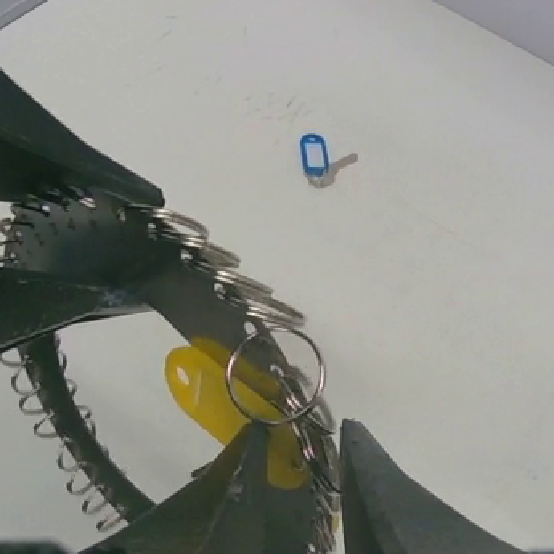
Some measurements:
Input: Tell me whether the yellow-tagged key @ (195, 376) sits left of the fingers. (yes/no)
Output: yes
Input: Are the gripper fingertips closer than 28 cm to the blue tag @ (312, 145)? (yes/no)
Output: no
